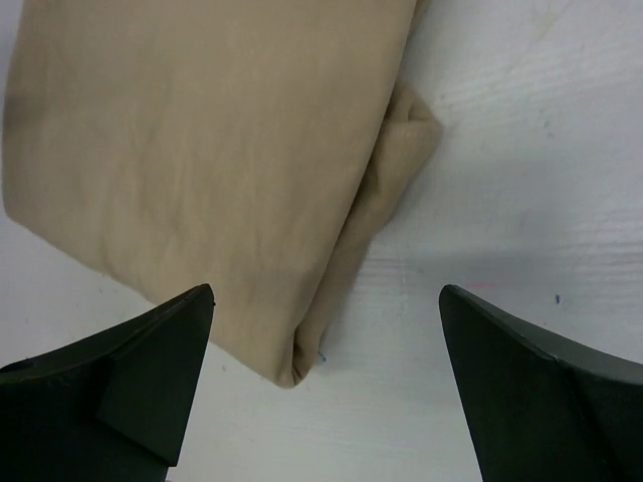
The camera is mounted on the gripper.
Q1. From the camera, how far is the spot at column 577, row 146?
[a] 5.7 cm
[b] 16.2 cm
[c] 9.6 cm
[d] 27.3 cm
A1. b

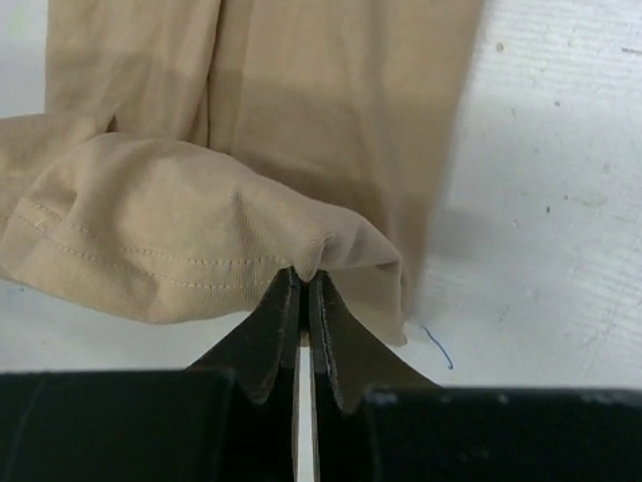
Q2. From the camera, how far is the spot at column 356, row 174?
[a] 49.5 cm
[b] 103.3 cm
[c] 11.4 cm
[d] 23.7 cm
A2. d

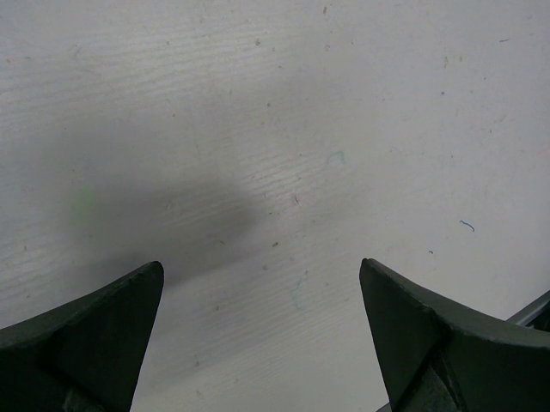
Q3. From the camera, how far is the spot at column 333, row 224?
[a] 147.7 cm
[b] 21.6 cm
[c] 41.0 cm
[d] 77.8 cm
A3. b

